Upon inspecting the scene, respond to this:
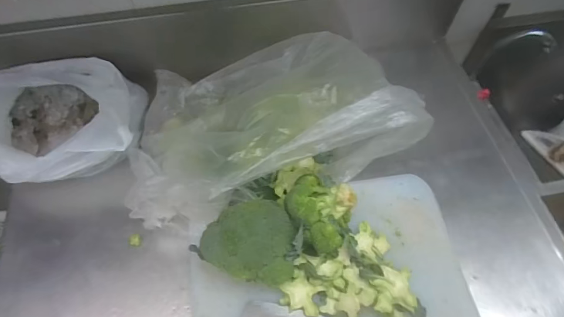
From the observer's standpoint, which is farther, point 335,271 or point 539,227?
point 539,227

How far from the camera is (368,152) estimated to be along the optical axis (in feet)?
1.980

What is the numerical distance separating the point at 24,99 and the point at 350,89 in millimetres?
559

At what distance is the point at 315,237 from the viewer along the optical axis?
1.674 feet

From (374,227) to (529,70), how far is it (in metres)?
0.907

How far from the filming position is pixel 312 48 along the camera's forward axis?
606 millimetres

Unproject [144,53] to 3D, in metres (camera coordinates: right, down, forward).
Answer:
(-0.290, -0.223, 0.787)

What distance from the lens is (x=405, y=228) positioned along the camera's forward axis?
59.6cm

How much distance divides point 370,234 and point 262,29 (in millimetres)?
527

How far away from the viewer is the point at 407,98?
0.486 m

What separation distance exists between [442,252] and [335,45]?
35.3 centimetres

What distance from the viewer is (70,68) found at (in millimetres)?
625

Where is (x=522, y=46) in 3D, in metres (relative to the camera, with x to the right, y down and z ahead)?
(0.676, -0.316, 1.094)

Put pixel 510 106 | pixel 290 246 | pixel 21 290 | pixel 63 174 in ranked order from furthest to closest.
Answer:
pixel 510 106 > pixel 63 174 > pixel 21 290 > pixel 290 246

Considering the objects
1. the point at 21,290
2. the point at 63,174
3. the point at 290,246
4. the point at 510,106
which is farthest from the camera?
the point at 510,106

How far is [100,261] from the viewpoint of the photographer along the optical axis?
59.1cm

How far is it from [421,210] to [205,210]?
1.122ft

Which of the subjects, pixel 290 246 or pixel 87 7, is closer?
pixel 290 246

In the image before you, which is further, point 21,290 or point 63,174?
point 63,174

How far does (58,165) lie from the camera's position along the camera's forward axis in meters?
0.596

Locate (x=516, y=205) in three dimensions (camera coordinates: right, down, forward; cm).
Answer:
(39.2, 8.0, 64.7)

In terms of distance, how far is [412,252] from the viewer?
0.582m

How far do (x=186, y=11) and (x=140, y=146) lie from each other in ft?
0.991
